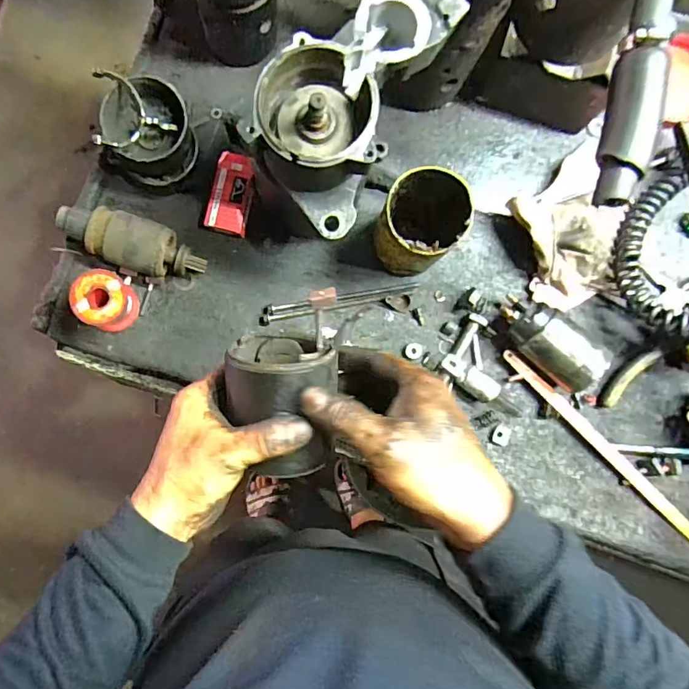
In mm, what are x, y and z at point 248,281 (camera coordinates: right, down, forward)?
(-107, -67, 524)

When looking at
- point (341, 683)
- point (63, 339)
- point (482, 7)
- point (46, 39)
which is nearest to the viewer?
point (341, 683)

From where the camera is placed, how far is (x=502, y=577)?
0.931ft

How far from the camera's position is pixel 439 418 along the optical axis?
30.1cm

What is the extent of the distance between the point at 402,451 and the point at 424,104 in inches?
15.37

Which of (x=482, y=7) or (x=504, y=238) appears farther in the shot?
(x=504, y=238)

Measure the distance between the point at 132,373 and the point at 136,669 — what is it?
304 millimetres

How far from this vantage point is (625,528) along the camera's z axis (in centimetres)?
52.1

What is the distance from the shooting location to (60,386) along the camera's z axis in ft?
3.862

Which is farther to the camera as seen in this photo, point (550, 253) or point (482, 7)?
point (550, 253)

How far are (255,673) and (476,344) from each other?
0.383 metres

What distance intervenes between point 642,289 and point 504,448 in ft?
0.662

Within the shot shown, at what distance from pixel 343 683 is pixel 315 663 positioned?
0.060 ft

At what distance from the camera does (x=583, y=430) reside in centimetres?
52.5

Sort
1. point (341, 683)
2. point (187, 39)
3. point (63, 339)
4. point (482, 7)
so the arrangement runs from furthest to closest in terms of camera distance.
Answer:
point (187, 39)
point (63, 339)
point (482, 7)
point (341, 683)

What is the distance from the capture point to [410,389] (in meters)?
0.314

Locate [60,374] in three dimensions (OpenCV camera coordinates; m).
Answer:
(-0.735, 0.078, 1.175)

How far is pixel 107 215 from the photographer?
0.453 metres

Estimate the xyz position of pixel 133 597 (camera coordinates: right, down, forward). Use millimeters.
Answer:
(-136, 162, 288)

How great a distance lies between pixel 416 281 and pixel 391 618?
34.9 centimetres

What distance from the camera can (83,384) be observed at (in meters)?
1.218

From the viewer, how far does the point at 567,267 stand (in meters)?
0.524
